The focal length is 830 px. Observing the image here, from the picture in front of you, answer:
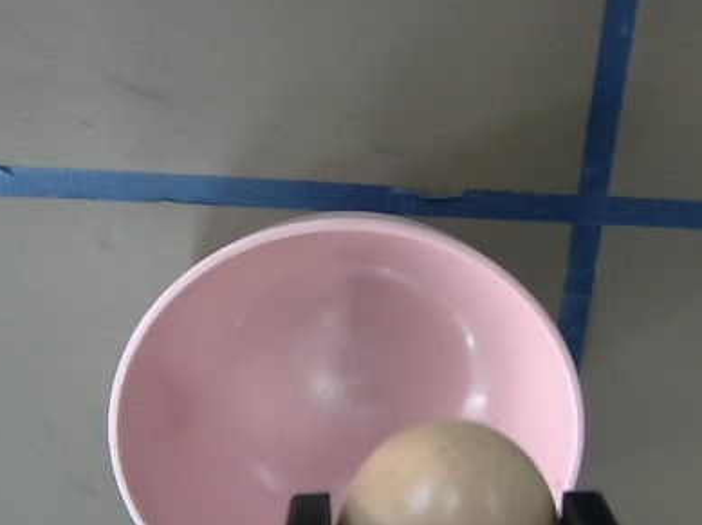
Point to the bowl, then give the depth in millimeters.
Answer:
[249, 383], 280 millimeters

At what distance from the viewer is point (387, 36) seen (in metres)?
0.249

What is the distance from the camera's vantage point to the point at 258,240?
216mm

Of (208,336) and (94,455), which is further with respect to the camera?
(94,455)

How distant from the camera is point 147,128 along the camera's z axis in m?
0.261

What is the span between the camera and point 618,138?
258mm

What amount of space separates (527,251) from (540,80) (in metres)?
0.056

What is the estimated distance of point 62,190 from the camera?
269 millimetres

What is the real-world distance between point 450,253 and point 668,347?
0.109m

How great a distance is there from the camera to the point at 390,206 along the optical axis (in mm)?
268

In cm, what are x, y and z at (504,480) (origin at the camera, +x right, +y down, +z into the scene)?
(2.7, 3.8, 14.6)

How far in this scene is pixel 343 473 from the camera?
28.7 cm

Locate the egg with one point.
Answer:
(446, 511)

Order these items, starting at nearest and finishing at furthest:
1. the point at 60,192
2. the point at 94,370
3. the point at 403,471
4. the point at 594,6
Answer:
the point at 403,471, the point at 594,6, the point at 60,192, the point at 94,370

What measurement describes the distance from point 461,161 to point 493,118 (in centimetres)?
1.7

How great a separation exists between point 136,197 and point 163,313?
0.192 feet

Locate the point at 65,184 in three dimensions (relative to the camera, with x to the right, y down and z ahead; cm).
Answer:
(-9.0, -2.5, 26.8)

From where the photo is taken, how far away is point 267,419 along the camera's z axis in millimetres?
285

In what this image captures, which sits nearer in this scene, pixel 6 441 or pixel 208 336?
pixel 208 336
